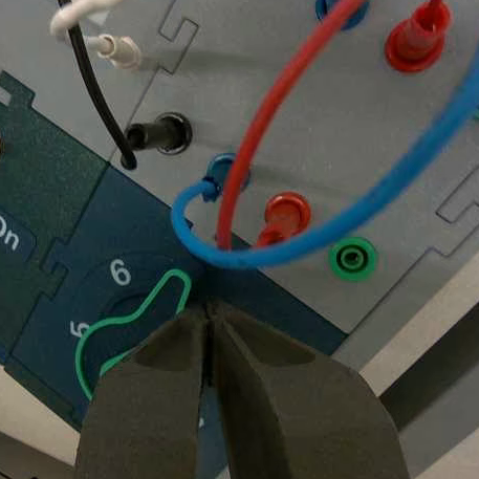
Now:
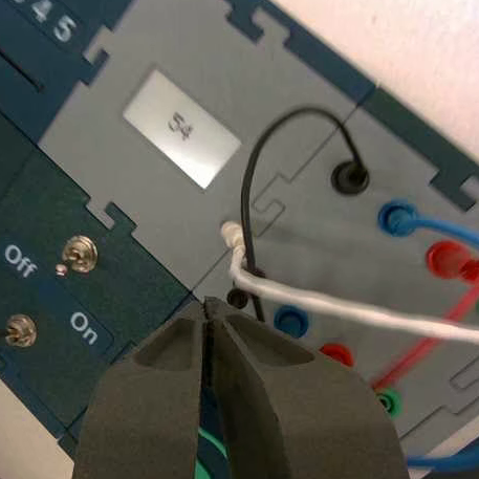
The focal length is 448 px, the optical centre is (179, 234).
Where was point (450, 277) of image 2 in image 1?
[420, 68]
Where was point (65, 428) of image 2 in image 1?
[8, 352]
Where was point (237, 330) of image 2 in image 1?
on the gripper
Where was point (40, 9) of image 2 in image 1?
out of view
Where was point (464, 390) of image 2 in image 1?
[457, 221]
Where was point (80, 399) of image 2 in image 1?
[16, 316]
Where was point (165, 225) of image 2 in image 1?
[65, 85]
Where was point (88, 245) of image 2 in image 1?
out of view
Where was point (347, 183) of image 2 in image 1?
out of view
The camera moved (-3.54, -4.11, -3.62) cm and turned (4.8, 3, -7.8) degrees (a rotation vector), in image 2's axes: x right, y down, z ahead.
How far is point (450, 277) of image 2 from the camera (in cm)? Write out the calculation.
In image 1: (420, 68)
Lens distortion: small
Without the rotation = (420, 68) rotated by (-4.8, -3, 7.8) degrees = (402, 144)
Shift in y = 144 − 277 = -133 px
Pixels from centre = 144 − 234 = -90 px
Depth = (focal length × move down − pixels from centre × move ahead) ÷ shift = (448 × (-4.11) − (-90) × (-3.62)) ÷ (-133) = (-1841.28 − 325.8) ÷ (-133) = -2167.08 ÷ (-133) = 16.3 cm
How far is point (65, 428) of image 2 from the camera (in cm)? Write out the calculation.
In image 1: (8, 352)
Lens distortion: small
Without the rotation = (8, 352) rotated by (-4.8, -3, 7.8) degrees = (-42, 369)
Shift in x = -42 − 65 = -107 px
Pixels from centre = -42 − 179 = -221 px
Depth = (focal length × move right − pixels from centre × move ahead) ÷ shift = (448 × (-3.54) − (-221) × (-3.62)) ÷ (-107) = (-1585.92 − 800.02) ÷ (-107) = -2385.94 ÷ (-107) = 22.3 cm
